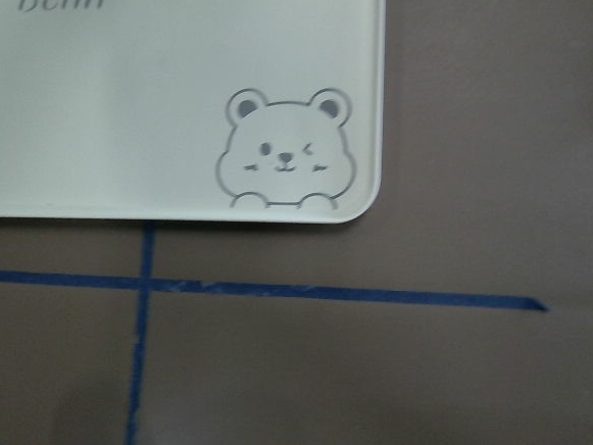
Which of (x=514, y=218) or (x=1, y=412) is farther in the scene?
(x=1, y=412)

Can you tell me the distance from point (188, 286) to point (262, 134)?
5.46 inches

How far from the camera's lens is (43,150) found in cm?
40.5

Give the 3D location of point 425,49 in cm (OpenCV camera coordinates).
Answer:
(10.5, -14.2, 38.3)

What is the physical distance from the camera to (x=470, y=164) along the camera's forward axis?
37.4 centimetres

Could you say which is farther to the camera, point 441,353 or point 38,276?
point 38,276

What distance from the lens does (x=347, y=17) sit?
389 mm

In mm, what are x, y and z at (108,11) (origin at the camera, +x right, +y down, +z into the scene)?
(-163, -183, 409)

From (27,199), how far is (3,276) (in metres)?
0.067

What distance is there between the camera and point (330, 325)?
1.230ft

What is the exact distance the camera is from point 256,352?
1.241 ft

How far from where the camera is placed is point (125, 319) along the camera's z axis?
15.31 inches

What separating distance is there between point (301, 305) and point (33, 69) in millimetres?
309

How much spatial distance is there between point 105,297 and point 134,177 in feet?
0.335

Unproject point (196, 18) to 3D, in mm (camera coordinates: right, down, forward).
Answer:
(-85, -174, 401)

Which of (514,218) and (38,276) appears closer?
(514,218)

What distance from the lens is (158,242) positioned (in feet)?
1.282

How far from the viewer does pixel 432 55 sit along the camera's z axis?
38.2cm

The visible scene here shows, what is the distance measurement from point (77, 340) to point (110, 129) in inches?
7.00

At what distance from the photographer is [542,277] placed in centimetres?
36.3

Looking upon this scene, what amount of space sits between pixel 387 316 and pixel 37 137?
331 millimetres
